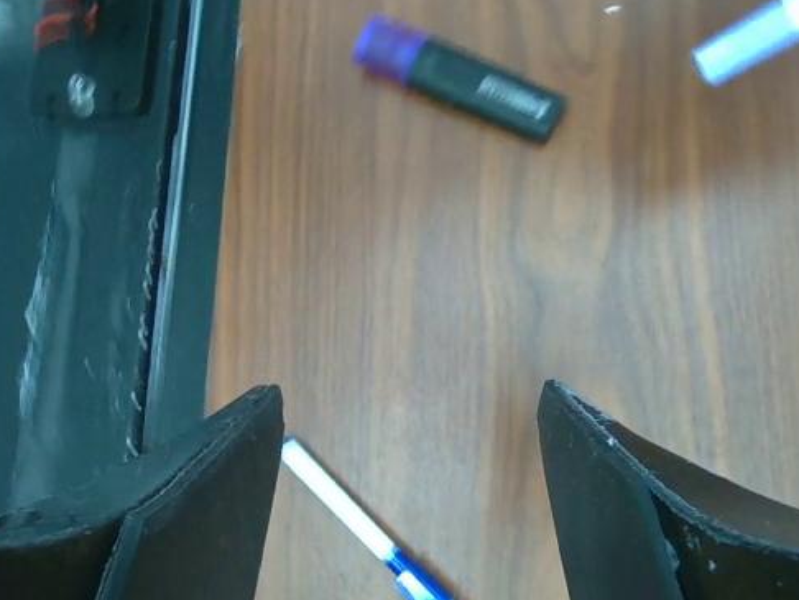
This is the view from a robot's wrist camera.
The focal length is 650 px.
the purple-and-black highlighter long side: 10.4 cm
width (the purple-and-black highlighter): 2.5 cm
